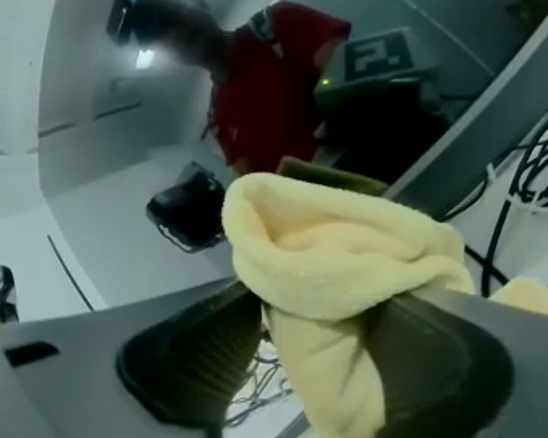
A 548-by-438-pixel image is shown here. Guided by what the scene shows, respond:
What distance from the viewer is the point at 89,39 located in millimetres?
1782

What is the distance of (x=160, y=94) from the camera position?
313.9 centimetres

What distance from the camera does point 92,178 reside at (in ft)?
8.566

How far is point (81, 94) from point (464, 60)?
157.54 inches

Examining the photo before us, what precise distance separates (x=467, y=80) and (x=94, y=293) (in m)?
3.644

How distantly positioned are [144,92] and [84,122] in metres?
0.895

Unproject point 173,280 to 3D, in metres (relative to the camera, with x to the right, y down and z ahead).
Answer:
(-0.996, 0.634, 2.446)

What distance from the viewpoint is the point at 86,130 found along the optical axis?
108.55 inches

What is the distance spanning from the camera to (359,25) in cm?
166.0

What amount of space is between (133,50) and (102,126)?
46.75 inches

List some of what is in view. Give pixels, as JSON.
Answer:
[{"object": "cloth", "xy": [328, 252]}]

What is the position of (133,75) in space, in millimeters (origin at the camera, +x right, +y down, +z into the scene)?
(-1851, -1705, 2552)

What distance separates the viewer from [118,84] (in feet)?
8.303

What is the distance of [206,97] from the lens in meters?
3.650

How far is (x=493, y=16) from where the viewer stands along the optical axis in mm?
1020
